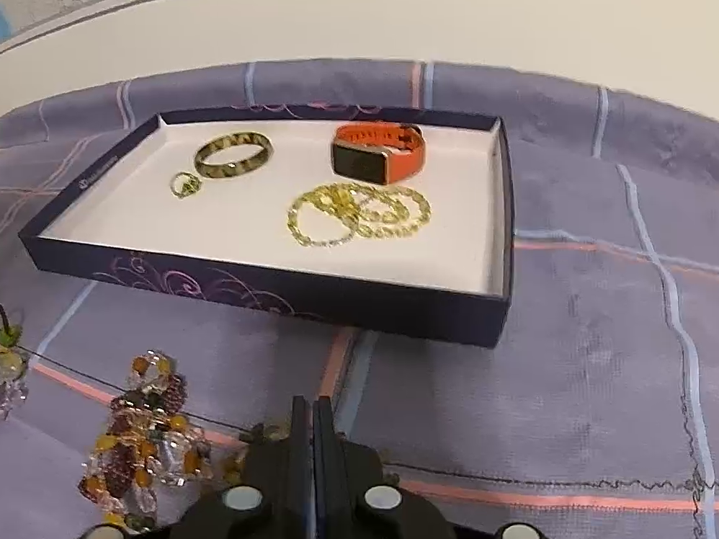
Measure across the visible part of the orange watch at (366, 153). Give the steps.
Real size ≈ 6.2 cm
Endpoints: (331, 153), (424, 153)
Size in the image = 424 − 331 = 93 px
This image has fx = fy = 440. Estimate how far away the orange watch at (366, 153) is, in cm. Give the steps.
Distance = focal length × real size / size in the image = 440 × 6.2 / 93 = 29.3 cm
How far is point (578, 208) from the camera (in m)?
0.242
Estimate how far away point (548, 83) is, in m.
0.311
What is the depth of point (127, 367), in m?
0.203
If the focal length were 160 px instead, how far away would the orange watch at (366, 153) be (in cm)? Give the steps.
Distance = focal length × real size / size in the image = 160 × 6.2 / 93 = 10.7 cm
